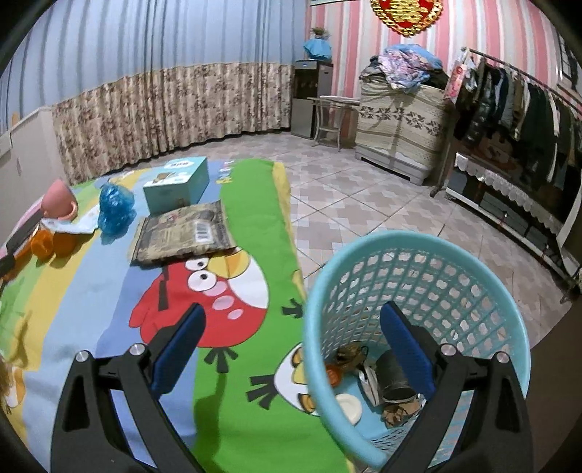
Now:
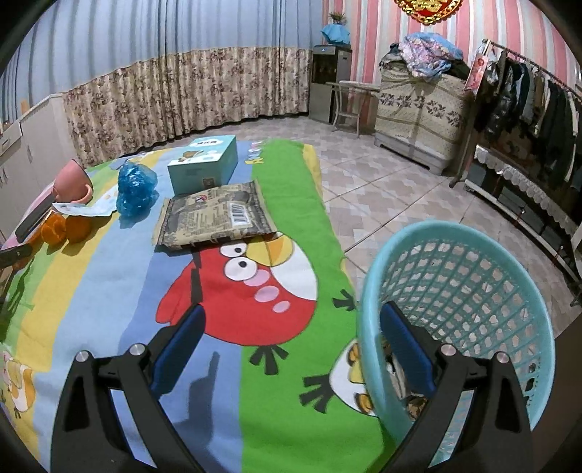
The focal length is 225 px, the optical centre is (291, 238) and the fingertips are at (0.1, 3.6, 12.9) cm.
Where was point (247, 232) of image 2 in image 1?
[209, 248]
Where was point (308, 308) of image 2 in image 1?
[259, 315]
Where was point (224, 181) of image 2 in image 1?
[193, 200]
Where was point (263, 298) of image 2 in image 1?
[219, 306]
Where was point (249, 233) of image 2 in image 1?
[210, 249]
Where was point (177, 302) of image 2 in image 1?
[147, 310]
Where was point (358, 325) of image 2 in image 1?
[303, 331]
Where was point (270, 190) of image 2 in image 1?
[235, 208]
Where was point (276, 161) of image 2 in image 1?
[245, 180]
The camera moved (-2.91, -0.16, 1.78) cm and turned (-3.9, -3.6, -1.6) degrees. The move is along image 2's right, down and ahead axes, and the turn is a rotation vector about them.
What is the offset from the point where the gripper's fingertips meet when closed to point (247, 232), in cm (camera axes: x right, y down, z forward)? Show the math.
Same point in image 1: (209, 248)
Lens distortion: too large to triangulate
Depth by eye ≈ 20.1 cm
Right of the camera = (x - centre x) · depth / focal length = (247 - 291) · 20.1 / 225 = -3.9 cm
Down from the camera = (y - centre y) · depth / focal length = (232 - 238) · 20.1 / 225 = -0.5 cm
From the fingertips = (right, down, depth) - fingertips = (-3.9, -0.5, 20.1) - (0.1, 3.6, 12.9) = (-4.0, -4.1, 7.2) cm
Between the fingers? no
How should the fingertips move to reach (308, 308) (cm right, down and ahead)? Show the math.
Same point in image 1: (259, 315)
Lens distortion: too large to triangulate
Depth by eye ≈ 15.8 cm
Right of the camera ≈ 1.2 cm
Down from the camera ≈ 5.1 cm
From the fingertips = (right, down, depth) - fingertips = (1.2, 5.1, 15.8) - (0.1, 3.6, 12.9) = (1.1, 1.5, 2.9) cm
Between the fingers? no
